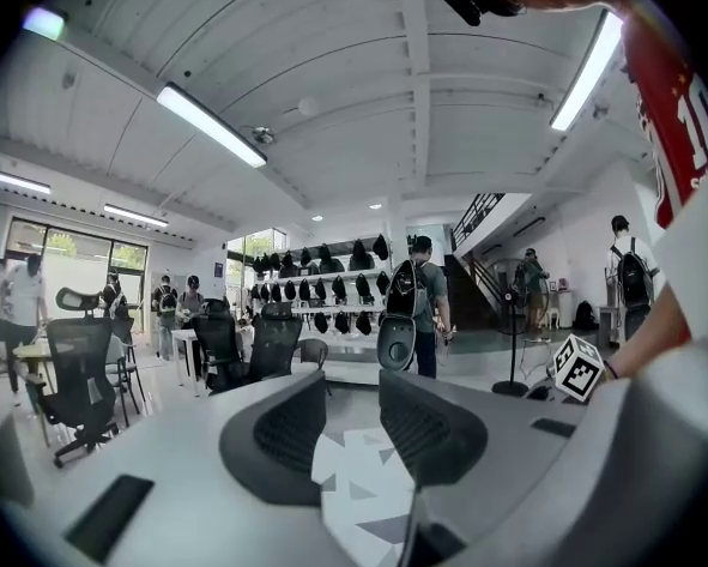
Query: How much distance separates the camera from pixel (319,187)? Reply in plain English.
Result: Roughly 2.57 m from the viewpoint.
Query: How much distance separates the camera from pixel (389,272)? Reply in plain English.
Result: Roughly 1.98 m from the viewpoint.
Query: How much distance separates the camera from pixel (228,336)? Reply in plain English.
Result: Roughly 1.24 m from the viewpoint.
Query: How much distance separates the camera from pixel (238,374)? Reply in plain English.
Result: Roughly 1.25 m from the viewpoint.
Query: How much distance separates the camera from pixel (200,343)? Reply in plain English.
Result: Roughly 1.24 m from the viewpoint.
